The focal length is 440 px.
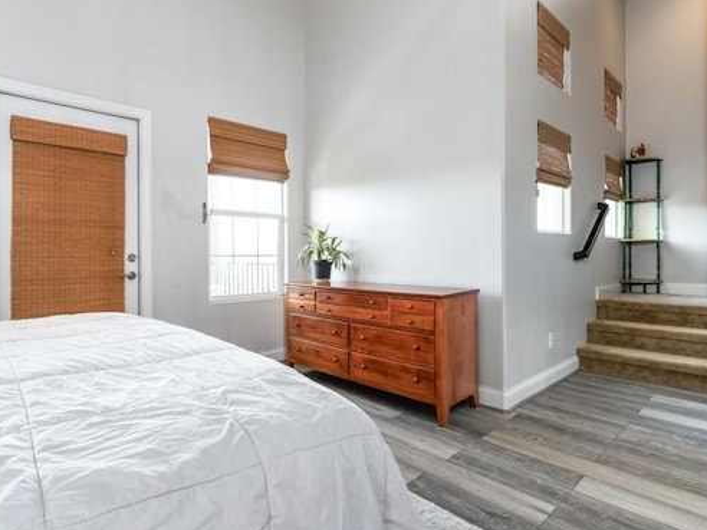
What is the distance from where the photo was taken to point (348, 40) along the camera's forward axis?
12.5ft

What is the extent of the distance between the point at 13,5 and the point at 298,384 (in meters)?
3.09

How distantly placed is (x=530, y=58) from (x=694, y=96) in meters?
3.04

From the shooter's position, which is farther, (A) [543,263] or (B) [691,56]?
(B) [691,56]

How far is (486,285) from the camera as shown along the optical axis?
9.78ft

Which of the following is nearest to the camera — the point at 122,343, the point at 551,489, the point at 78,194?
the point at 122,343

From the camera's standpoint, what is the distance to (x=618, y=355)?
378 cm

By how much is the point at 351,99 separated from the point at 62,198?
2.39 m

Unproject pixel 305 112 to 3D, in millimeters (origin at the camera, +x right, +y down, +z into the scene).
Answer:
(-478, -1496, 4224)

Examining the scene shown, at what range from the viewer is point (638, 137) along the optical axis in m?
5.30

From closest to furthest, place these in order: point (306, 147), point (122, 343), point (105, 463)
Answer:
point (105, 463)
point (122, 343)
point (306, 147)

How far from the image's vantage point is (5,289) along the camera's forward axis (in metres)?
2.59

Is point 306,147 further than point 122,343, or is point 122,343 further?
point 306,147

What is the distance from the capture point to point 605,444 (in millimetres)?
2494

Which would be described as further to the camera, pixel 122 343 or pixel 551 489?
pixel 551 489

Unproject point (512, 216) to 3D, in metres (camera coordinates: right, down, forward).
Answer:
(1.06, -0.33, 2.98)

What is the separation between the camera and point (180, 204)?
3.35m

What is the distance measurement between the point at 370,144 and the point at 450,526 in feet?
9.25

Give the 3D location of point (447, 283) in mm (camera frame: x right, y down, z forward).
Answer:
(670, 131, 3181)

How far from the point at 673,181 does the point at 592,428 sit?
3.78 meters

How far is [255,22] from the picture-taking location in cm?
382

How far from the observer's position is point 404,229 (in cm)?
343

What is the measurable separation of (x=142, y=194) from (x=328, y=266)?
1539 mm
